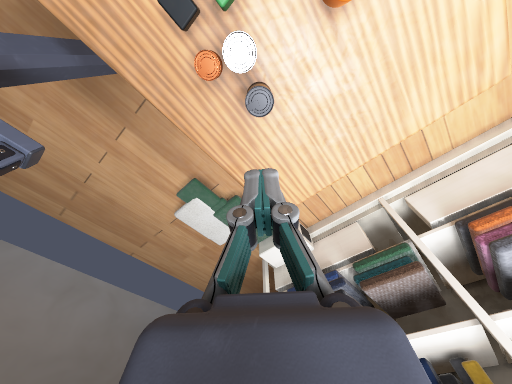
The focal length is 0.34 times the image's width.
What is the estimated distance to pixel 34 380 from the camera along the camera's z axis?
158.2 centimetres

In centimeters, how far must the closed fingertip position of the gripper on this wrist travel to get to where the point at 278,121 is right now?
41.3

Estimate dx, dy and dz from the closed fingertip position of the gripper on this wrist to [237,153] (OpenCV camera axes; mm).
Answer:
(-59, -113, 417)

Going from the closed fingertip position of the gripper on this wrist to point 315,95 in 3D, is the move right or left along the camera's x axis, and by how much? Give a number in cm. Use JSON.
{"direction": "right", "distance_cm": 14.1}

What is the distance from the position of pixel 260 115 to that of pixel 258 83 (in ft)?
0.239

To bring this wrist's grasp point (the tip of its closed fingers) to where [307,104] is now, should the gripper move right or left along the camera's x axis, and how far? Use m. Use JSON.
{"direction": "right", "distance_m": 0.125}

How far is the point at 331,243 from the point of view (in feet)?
4.984

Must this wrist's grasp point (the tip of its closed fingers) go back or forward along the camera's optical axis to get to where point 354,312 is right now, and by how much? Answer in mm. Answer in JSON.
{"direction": "back", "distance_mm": 87}

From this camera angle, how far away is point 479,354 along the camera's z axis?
1028 millimetres

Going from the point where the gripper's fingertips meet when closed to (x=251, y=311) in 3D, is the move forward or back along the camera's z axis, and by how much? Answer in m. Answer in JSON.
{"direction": "back", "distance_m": 0.083}

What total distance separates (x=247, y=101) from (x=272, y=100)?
53 mm

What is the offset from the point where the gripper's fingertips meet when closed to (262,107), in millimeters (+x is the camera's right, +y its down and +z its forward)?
(9, -183, 274)

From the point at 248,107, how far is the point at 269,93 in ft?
0.170

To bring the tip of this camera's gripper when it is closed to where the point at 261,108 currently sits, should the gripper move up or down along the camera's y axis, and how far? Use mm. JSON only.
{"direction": "up", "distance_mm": 182}

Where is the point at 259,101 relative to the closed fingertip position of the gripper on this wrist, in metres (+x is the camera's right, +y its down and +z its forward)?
(0.003, -0.193, 0.267)

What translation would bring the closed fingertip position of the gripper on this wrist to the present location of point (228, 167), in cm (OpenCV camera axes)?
(-8.9, -7.6, 44.4)

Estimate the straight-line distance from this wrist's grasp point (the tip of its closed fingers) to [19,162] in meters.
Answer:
0.390

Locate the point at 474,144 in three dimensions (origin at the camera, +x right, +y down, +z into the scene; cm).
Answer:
(141.0, -30.6, 122.4)

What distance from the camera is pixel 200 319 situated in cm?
5.1

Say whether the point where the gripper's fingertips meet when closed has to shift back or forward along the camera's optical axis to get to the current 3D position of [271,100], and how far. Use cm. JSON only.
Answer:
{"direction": "forward", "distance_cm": 26.6}
